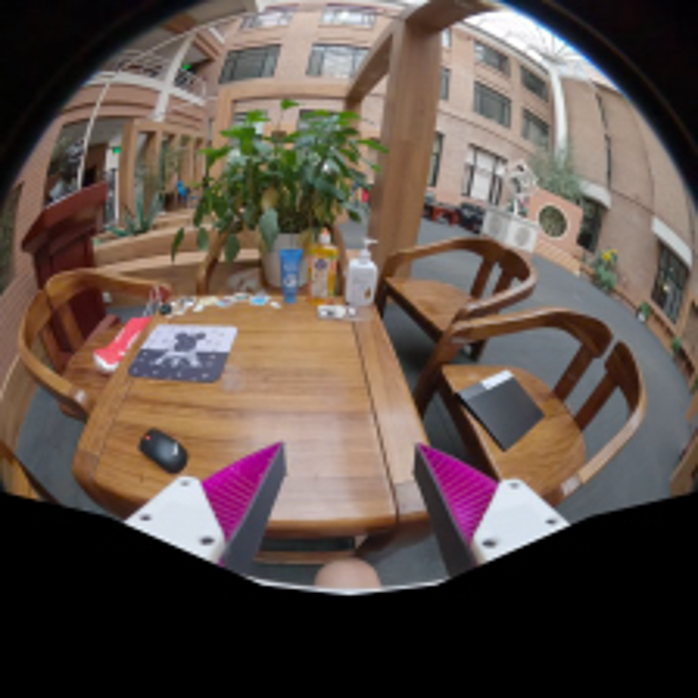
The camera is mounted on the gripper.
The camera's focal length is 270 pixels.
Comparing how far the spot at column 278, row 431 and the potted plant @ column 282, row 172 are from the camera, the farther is the potted plant @ column 282, row 172.
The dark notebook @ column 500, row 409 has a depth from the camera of 732 millimeters.
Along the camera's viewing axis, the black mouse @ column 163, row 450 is 326 millimeters out.
